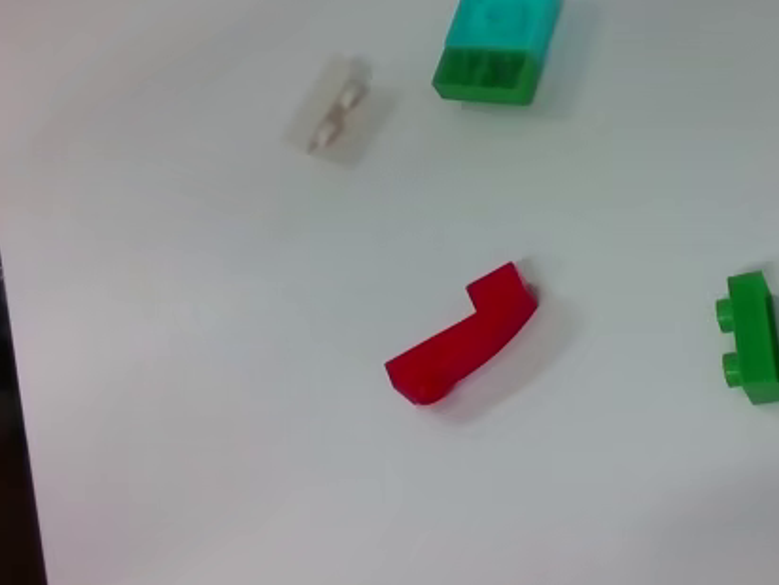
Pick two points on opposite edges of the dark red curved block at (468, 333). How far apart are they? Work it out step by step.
Physical size ≈ 4.8 cm
Endpoints: (403, 394), (525, 281)
Size in the image = √((525 − 403)² + (394 − 281)²) = 166 px
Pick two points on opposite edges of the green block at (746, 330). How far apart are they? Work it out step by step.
Physical size ≈ 3.5 cm
Endpoints: (738, 274), (758, 403)
Size in the image = √((758 − 738)² + (403 − 274)²) = 131 px
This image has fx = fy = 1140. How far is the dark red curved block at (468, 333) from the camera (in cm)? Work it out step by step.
Depth = focal length × physical size ÷ size in the image = 1140 × 4.8 ÷ 166 = 33.0 cm
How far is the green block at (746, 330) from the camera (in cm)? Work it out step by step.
Depth = focal length × physical size ÷ size in the image = 1140 × 3.5 ÷ 131 = 30.5 cm
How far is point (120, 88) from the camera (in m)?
0.46
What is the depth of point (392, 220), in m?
0.38
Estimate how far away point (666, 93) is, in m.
0.36
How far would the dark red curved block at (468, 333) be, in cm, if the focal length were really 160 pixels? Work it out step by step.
Depth = focal length × physical size ÷ size in the image = 160 × 4.8 ÷ 166 = 4.6 cm
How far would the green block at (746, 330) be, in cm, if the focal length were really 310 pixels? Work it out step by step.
Depth = focal length × physical size ÷ size in the image = 310 × 3.5 ÷ 131 = 8.3 cm
